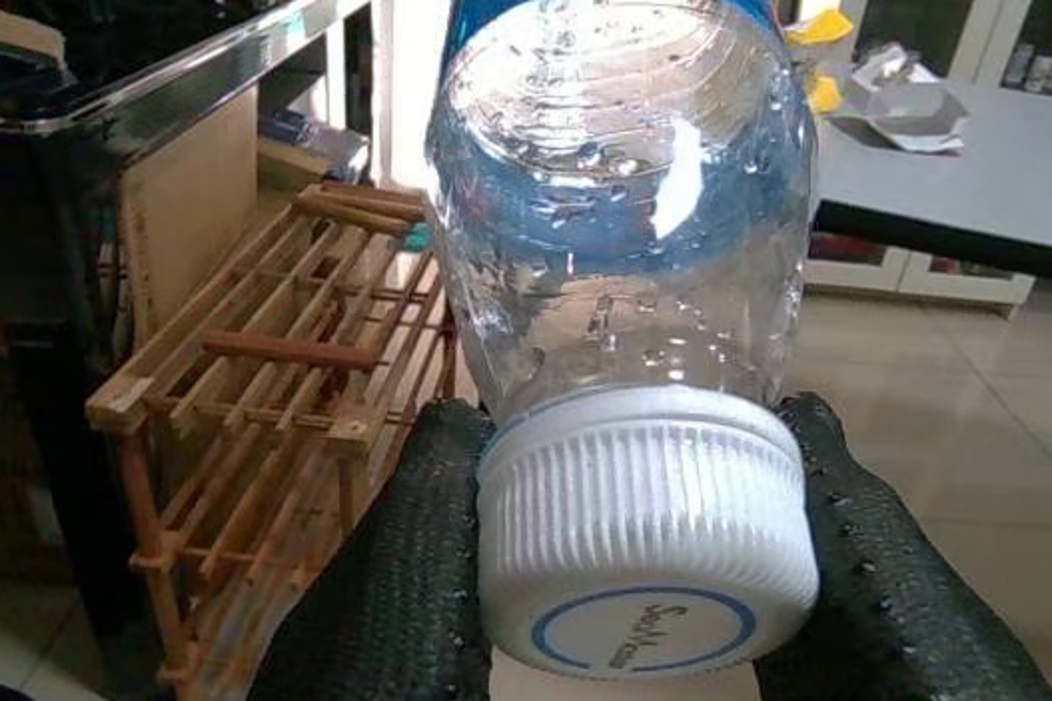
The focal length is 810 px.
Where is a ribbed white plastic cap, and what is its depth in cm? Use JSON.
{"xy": [643, 542], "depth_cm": 6.2}
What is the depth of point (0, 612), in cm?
95.5
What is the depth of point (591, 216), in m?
0.091
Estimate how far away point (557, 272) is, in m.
0.089
